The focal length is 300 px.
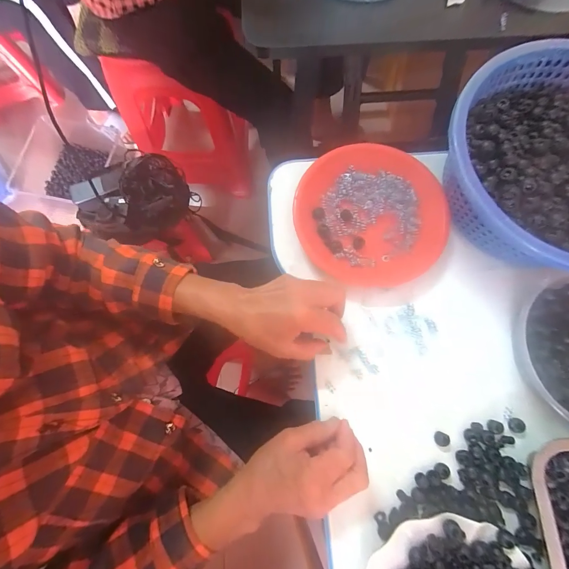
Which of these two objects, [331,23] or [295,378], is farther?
[295,378]

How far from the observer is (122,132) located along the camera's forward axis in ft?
3.565

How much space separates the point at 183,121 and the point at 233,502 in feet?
4.182

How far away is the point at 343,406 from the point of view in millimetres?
356

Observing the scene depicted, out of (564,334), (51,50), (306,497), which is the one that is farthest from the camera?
(51,50)

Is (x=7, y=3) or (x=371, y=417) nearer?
(x=371, y=417)

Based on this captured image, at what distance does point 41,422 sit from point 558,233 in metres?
0.509

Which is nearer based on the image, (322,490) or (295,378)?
(322,490)

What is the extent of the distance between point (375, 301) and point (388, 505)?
0.740 feet

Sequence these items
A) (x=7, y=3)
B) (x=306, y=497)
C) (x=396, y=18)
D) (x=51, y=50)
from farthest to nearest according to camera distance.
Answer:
(x=51, y=50) → (x=7, y=3) → (x=396, y=18) → (x=306, y=497)

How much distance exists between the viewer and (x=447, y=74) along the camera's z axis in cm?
49.9

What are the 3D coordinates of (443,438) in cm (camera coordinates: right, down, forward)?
(18.0, 17.5, 34.2)

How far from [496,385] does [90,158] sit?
1.351 meters

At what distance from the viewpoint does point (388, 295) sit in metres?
0.382

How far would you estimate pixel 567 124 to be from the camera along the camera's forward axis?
0.352 meters

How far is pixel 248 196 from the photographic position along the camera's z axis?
3.526 feet

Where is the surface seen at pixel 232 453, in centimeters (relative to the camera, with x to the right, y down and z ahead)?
(-7.1, 23.1, 41.3)

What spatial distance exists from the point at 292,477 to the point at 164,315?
217mm

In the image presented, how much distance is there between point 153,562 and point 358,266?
372 mm

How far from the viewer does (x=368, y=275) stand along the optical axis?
388mm

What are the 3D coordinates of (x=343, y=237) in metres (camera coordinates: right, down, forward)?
(0.077, -0.061, 0.397)

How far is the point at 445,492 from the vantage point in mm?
329

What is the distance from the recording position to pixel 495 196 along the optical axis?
0.321 meters
